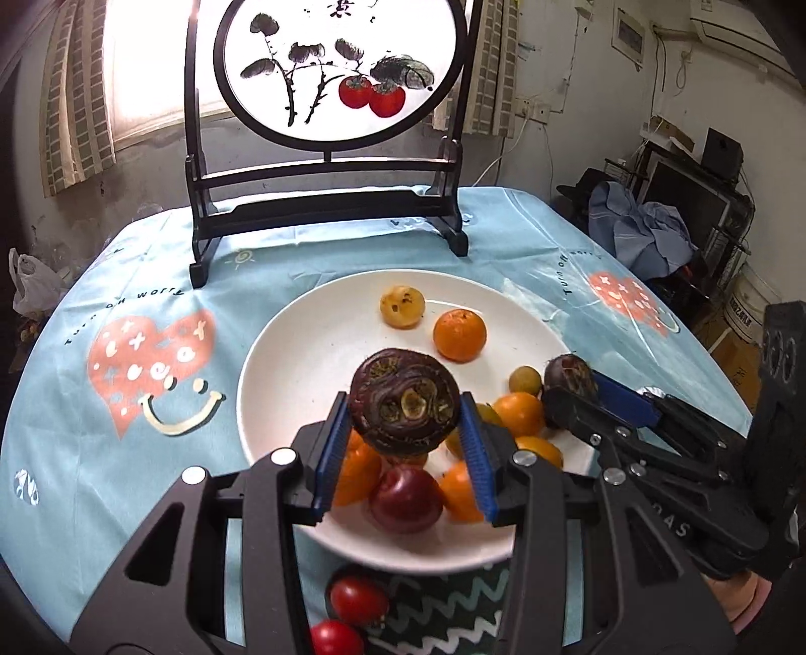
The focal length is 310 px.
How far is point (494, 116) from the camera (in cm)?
77.9
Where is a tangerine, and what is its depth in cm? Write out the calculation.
Location: (460, 335)
Opposite edges: (459, 308), (459, 363)
Apparent size = 363 - 308 = 55 px
Actual size ≈ 4.5 cm
Depth = focal length * actual size / apparent size = 310 * 4.5 / 55 = 25.4 cm
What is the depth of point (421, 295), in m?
0.271
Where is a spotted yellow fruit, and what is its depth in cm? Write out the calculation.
Location: (402, 308)
Opposite edges: (379, 307), (425, 307)
Apparent size = 425 - 379 = 46 px
Actual size ≈ 4.0 cm
Depth = focal length * actual size / apparent size = 310 * 4.0 / 46 = 27.0 cm
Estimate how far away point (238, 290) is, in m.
0.293
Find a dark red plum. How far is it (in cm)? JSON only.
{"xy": [406, 499], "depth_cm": 13.4}
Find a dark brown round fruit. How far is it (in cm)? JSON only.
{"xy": [404, 403], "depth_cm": 10.5}
